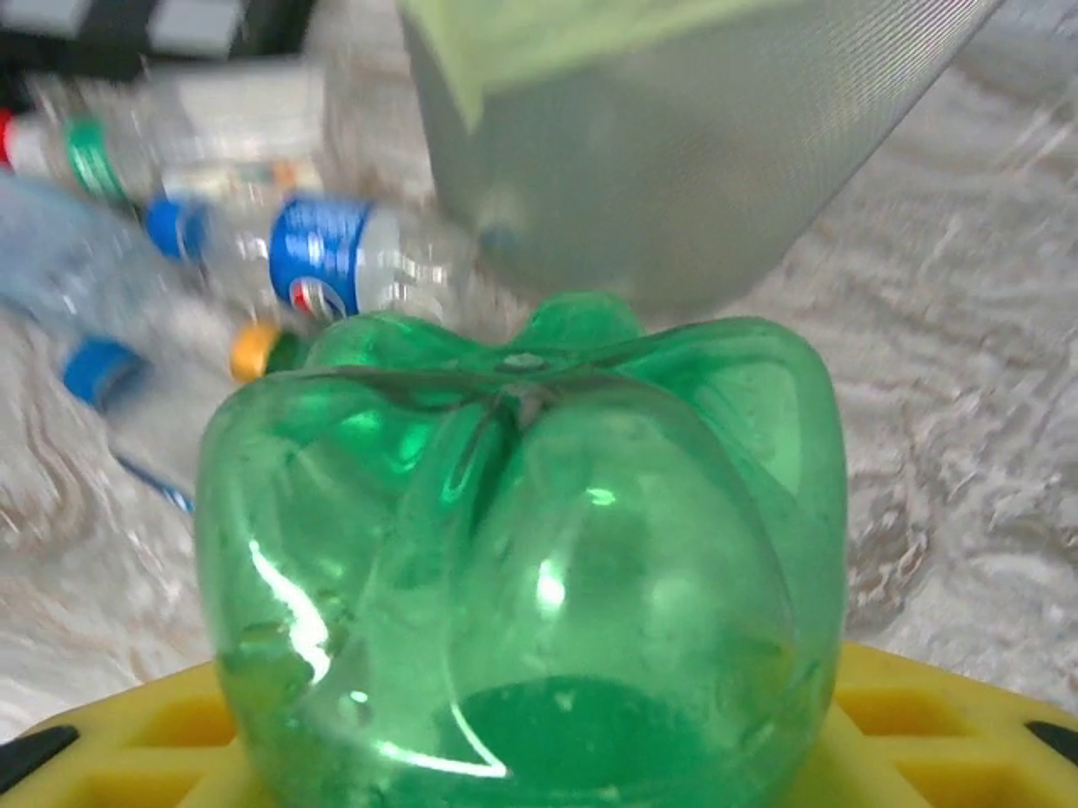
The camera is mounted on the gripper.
**need width of the blue label near x=315, y=236**
0.042 m

**Camera-wise, the green plastic bottle near x=533, y=571 or the blue label near x=315, y=236, which is closer?**
the green plastic bottle

